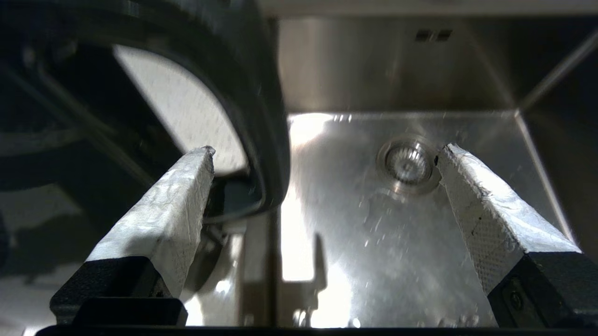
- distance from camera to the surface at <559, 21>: 40.8 centimetres
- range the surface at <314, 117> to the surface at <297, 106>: 3.9 centimetres
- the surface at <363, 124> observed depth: 55.3 centimetres
